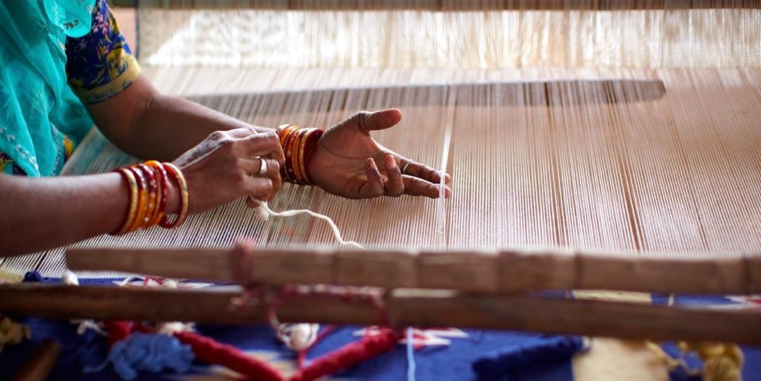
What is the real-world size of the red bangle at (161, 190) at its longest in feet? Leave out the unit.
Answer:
0.2
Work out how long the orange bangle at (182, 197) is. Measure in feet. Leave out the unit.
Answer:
0.2
